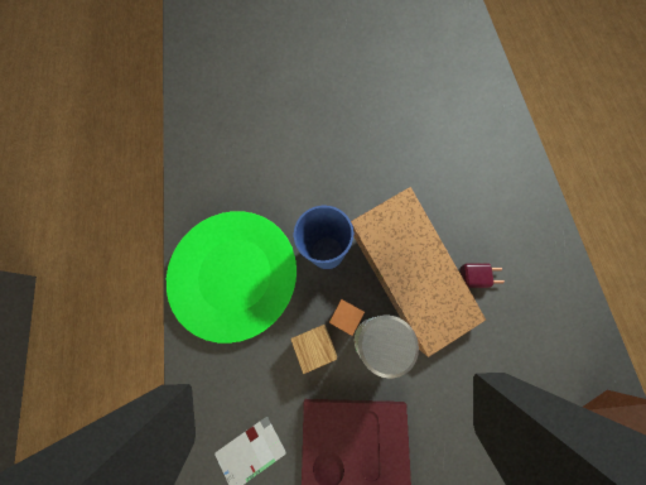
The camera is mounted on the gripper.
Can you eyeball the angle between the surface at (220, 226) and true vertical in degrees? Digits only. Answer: 70
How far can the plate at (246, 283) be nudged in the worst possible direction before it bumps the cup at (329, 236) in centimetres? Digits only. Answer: 2.1
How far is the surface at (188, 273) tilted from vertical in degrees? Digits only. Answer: 70
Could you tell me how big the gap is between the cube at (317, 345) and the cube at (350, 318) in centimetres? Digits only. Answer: 0.8
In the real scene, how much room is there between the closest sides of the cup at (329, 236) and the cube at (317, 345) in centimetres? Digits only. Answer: 8.0
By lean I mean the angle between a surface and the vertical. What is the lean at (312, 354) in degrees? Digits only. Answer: 90
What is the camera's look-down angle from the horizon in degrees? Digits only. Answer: 74
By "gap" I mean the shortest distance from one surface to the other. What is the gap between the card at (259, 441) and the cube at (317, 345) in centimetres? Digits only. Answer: 8.5
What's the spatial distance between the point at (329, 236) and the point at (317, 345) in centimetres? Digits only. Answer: 16.9
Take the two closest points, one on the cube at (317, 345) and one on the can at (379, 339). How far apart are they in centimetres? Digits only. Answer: 2.9
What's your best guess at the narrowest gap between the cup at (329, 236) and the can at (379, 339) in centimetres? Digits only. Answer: 8.2
